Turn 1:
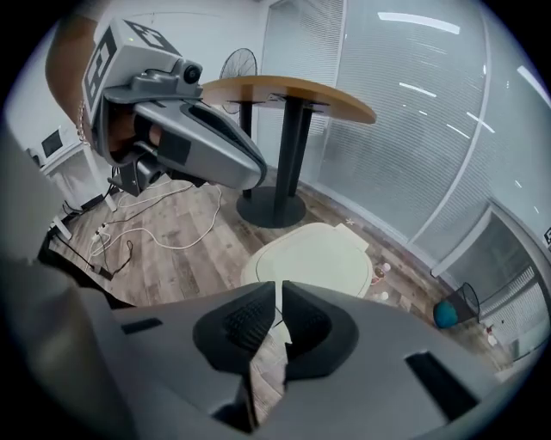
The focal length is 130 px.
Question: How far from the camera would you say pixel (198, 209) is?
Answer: 90.2 cm

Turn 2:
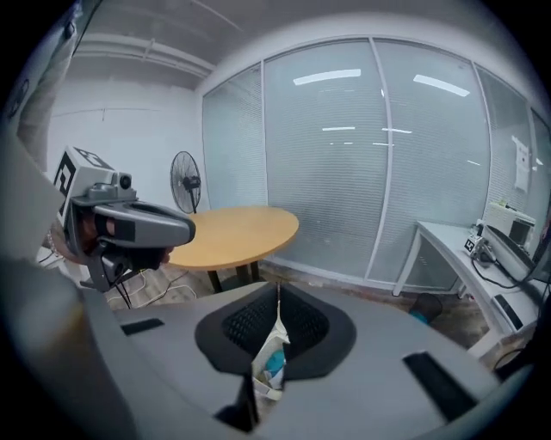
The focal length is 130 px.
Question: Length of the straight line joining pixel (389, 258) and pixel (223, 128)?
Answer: 224.6 cm

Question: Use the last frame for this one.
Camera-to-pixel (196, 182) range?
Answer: 142.7 cm

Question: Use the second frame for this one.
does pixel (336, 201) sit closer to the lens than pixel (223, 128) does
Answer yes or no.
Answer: yes

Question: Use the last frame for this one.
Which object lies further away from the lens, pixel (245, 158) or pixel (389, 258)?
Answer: pixel (245, 158)

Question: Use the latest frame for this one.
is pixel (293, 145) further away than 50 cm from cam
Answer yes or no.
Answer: yes

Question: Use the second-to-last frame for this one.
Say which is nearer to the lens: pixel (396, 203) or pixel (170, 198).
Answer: pixel (396, 203)

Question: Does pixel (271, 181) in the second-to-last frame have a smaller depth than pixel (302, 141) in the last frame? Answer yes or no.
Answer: no

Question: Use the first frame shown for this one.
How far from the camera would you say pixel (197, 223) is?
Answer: 79.7 cm

